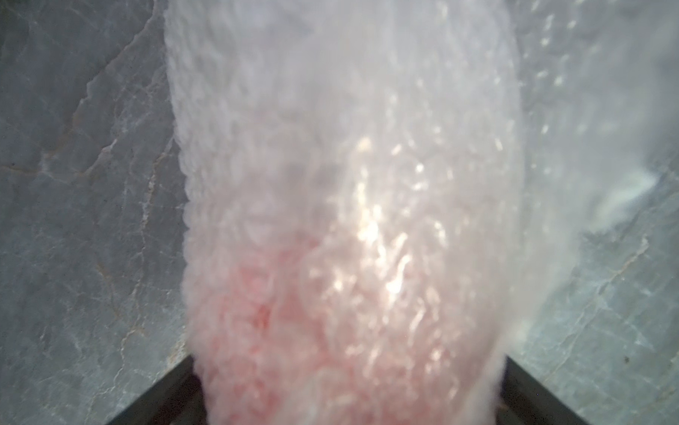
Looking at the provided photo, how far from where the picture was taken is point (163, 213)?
0.128m

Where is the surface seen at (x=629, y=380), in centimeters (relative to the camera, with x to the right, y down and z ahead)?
(16.2, 8.7, 14.0)

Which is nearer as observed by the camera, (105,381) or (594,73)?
(594,73)

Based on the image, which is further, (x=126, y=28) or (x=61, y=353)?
(x=61, y=353)

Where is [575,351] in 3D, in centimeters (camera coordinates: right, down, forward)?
(12.9, 7.1, 13.8)

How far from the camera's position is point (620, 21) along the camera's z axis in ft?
0.362

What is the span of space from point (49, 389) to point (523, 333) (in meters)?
0.271

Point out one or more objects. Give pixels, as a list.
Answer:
- wine glass [274, 342]

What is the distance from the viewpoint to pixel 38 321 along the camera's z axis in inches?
5.47

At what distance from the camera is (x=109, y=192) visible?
127 millimetres

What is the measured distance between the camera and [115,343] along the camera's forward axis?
5.53 inches

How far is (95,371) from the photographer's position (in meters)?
0.144

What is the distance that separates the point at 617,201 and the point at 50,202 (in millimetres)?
283

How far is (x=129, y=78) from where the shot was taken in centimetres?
11.7

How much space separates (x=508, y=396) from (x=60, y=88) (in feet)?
0.703

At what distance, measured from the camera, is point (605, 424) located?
0.477ft

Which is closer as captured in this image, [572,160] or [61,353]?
[572,160]

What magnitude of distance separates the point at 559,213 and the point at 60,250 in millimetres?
257
